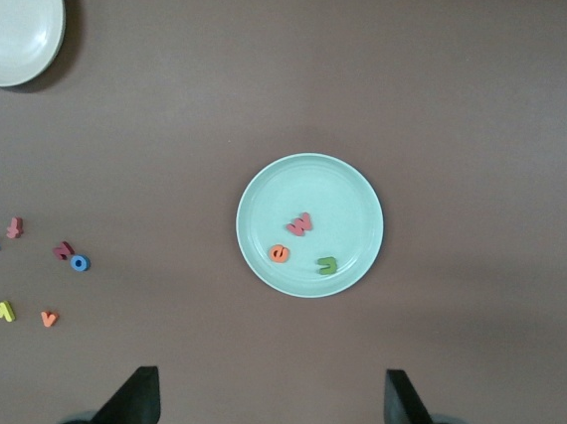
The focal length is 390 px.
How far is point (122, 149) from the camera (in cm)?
55.0
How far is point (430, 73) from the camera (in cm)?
49.2
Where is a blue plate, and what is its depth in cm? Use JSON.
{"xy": [319, 186], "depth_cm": 53.0}
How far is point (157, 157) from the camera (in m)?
0.548
